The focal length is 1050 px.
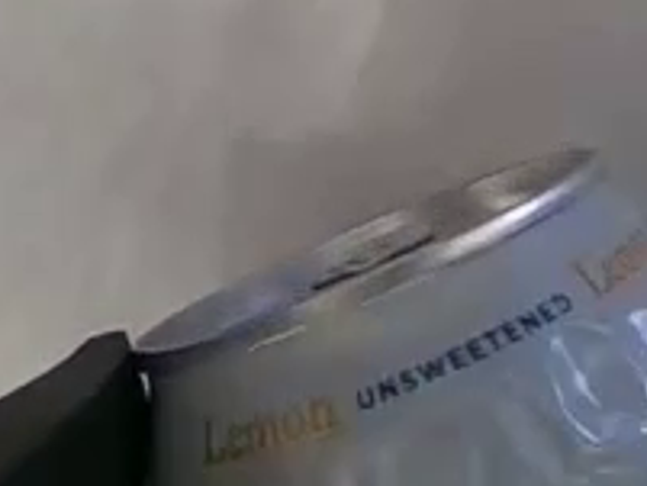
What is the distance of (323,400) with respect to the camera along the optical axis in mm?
89

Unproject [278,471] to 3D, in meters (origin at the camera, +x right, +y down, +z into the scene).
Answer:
(-0.004, 0.019, 0.090)

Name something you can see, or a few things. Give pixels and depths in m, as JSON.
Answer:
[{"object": "silver can", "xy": [568, 465], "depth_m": 0.087}]

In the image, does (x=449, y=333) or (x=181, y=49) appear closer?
(x=449, y=333)

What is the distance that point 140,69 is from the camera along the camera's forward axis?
14.3 cm

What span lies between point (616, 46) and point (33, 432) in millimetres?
85

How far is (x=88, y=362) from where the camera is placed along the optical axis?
0.10 m

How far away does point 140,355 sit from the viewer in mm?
104

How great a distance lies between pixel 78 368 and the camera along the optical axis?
0.10 metres

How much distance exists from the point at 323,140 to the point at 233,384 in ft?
0.18

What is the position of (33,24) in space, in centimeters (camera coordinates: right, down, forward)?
(-4.0, -3.0, 14.4)

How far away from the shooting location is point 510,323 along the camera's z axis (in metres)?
0.09

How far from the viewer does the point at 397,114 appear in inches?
5.37

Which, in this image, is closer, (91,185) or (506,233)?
(506,233)

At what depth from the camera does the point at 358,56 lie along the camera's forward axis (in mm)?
136

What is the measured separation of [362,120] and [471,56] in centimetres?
1.7

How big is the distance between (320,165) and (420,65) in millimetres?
19
